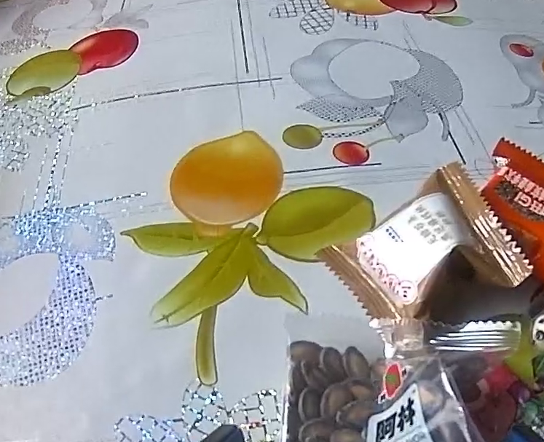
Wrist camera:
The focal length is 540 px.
What's the distance between the spot at pixel x=277, y=28 and the spot at pixel x=1, y=169 (mm)? Return JSON. Answer: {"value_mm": 196}
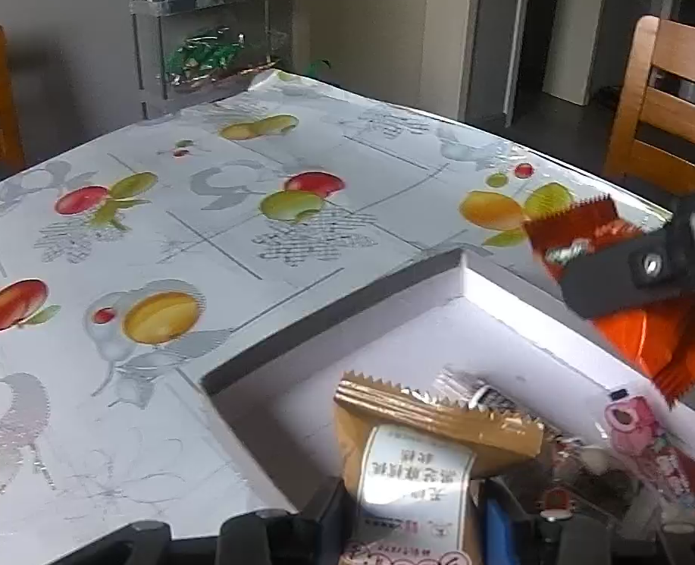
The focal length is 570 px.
What's the distance between the spot at pixel x=576, y=259 and the spot at pixel x=471, y=80 (mm)? Return JSON. Answer: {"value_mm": 2533}
